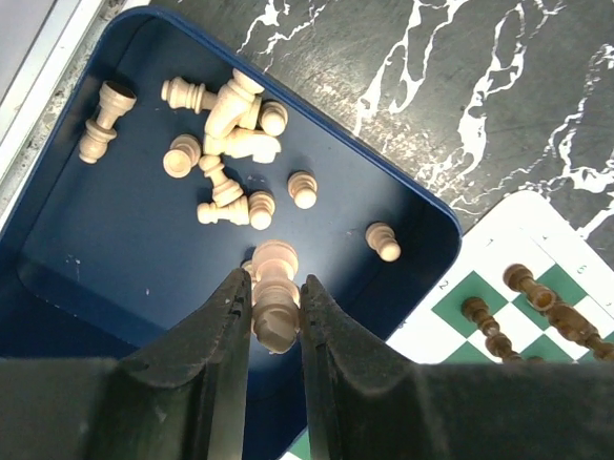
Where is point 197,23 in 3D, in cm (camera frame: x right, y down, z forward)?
(-5.4, -10.2, 21.9)

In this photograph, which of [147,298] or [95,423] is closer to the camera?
[95,423]

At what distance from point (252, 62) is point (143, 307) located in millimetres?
157

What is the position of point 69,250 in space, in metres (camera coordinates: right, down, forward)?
(-0.137, 0.012, 0.254)

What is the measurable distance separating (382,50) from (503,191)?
0.109 metres

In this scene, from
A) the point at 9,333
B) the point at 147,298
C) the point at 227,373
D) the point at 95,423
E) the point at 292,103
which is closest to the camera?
the point at 95,423

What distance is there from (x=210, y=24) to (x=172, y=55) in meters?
0.024

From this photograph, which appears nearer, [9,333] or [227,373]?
[227,373]

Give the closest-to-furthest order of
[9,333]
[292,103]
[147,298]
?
[292,103], [9,333], [147,298]

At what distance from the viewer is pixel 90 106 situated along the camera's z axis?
0.718 feet

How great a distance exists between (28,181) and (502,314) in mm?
281

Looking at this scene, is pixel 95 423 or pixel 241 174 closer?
pixel 95 423

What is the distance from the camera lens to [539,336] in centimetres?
31.1

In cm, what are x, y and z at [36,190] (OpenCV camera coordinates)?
(-12.7, -1.9, 20.6)

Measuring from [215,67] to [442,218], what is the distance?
138 mm

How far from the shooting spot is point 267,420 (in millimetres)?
282

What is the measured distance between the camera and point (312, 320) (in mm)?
98

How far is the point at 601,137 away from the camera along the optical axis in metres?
0.265

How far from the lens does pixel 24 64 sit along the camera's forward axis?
0.238m

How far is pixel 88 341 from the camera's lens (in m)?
0.259

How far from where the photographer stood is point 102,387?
0.032 meters

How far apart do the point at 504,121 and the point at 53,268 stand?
0.270m

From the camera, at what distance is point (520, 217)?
0.911ft
